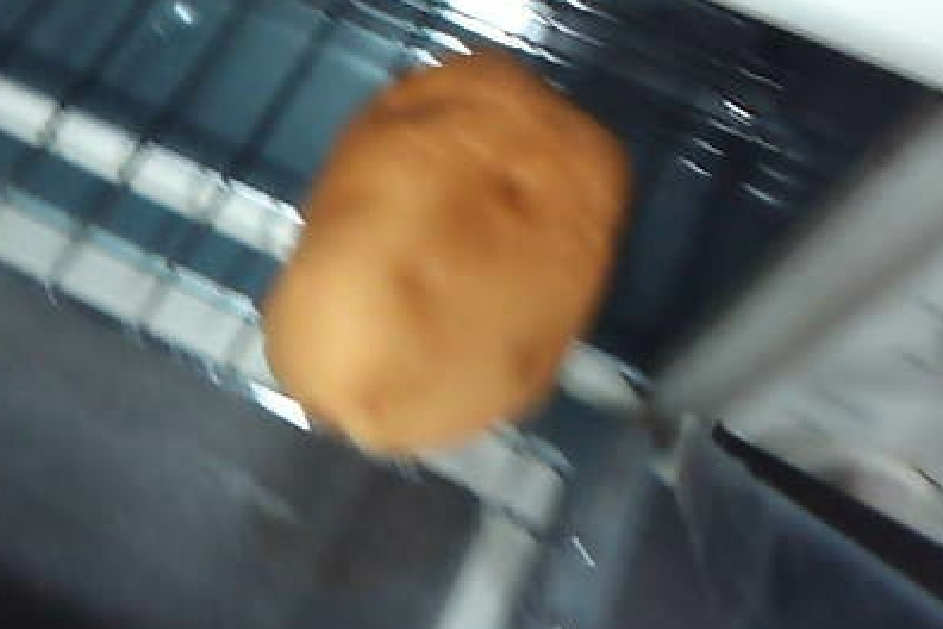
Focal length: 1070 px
Along where the gripper points, the separation between its tips and the potato at <453, 251> is 6.5 centimetres.
From the hand's current position, the potato at <453, 251> is to the right.
